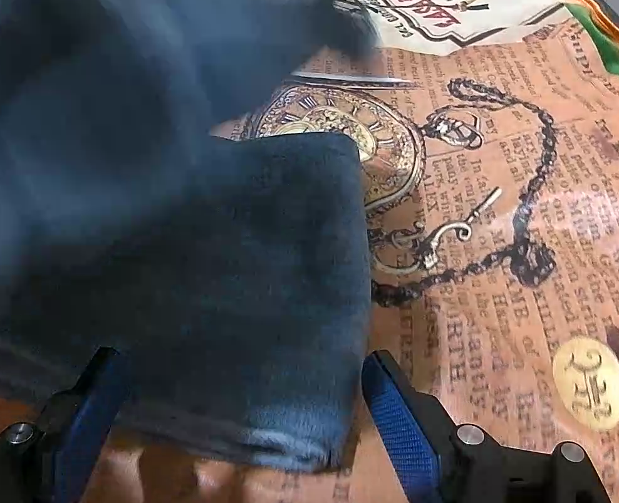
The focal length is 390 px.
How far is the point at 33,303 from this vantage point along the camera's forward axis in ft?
0.43

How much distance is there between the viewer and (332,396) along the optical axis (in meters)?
0.12

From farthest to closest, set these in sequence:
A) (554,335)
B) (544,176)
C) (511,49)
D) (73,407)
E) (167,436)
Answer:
(511,49) > (544,176) > (554,335) > (167,436) > (73,407)

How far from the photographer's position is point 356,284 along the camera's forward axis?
14.6 centimetres

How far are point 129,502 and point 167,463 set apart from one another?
21 millimetres

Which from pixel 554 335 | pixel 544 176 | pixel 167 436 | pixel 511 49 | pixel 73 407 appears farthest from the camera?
pixel 511 49

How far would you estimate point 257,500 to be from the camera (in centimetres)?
10.6

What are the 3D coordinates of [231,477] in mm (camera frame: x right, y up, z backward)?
(-23, -74, -111)

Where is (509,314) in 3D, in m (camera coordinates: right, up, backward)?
(0.087, -0.026, -0.149)

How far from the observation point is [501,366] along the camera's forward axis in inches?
5.07

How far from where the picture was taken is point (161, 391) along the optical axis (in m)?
0.12

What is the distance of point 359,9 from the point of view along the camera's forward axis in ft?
1.24

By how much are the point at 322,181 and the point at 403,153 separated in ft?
0.33

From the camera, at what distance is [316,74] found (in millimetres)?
303

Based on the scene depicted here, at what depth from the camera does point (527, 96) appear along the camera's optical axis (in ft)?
0.84

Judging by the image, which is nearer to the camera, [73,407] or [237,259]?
[73,407]

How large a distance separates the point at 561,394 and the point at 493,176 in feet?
0.44

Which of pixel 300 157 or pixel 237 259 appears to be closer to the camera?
pixel 237 259

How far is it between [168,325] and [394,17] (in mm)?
407

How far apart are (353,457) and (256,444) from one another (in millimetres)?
34

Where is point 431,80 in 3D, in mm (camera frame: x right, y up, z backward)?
(111, 146, -302)

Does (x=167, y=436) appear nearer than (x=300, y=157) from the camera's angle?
Yes

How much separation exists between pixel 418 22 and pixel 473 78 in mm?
124
